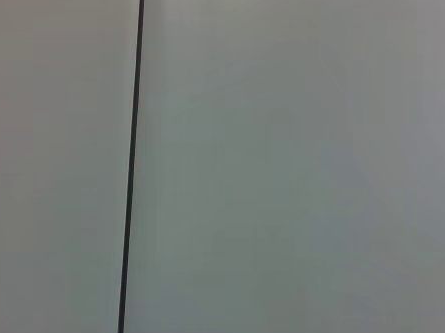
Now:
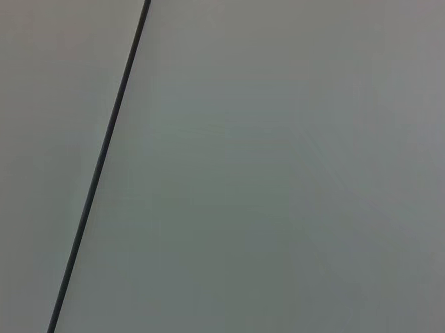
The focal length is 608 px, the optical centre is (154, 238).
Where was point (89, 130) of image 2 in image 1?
[105, 328]
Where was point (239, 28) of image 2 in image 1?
[215, 208]
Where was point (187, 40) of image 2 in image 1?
[173, 228]
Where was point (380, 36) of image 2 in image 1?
[338, 189]
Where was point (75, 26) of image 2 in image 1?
[75, 243]
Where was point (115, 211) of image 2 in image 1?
out of view
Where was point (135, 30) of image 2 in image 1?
[126, 228]
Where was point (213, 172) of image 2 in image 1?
out of view
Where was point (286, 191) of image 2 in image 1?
out of view
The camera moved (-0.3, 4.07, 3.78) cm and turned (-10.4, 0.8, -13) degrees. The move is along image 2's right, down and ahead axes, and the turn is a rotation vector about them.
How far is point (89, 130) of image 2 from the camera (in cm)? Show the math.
In image 1: (105, 328)
Lens distortion: small
Corrected for the turn = (105, 328) rotated by (10.4, -0.8, 13) degrees = (91, 204)
Disparity in y = 204 − 130 = 74 px
Pixels from centre = 204 − 238 = -34 px
Depth = (focal length × move down − pixels from centre × move ahead) ÷ disparity = (608 × 4.07 − (-34) × 3.78) ÷ 74 = (2474.56 − (-128.52)) ÷ 74 = 2603.08 ÷ 74 = 35.2 cm
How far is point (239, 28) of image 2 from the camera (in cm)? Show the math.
In image 1: (215, 208)
Lens distortion: small
Corrected for the turn = (215, 208) rotated by (10.4, -0.8, 13) degrees = (226, 110)
Disparity in y = 110 − 28 = 82 px
Pixels from centre = 110 − 238 = -128 px
Depth = (focal length × move down − pixels from centre × move ahead) ÷ disparity = (608 × 4.07 − (-128) × 3.78) ÷ 82 = (2474.56 − (-483.84)) ÷ 82 = 2958.4 ÷ 82 = 36.1 cm
